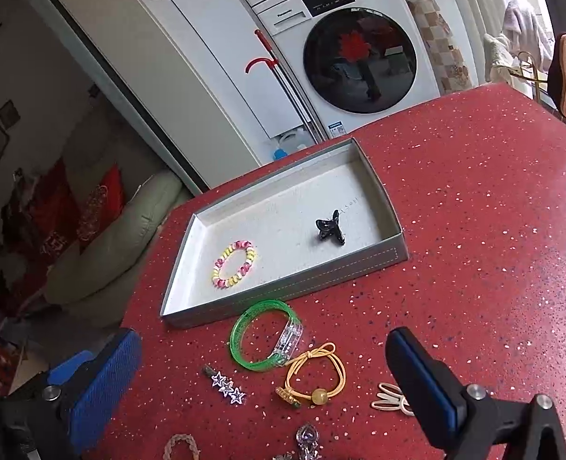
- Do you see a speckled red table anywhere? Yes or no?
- yes
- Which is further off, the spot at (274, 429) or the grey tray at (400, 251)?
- the grey tray at (400, 251)
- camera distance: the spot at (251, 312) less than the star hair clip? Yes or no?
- no
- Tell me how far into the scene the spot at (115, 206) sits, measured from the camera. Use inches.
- 51.0 in
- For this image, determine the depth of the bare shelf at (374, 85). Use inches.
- not visible
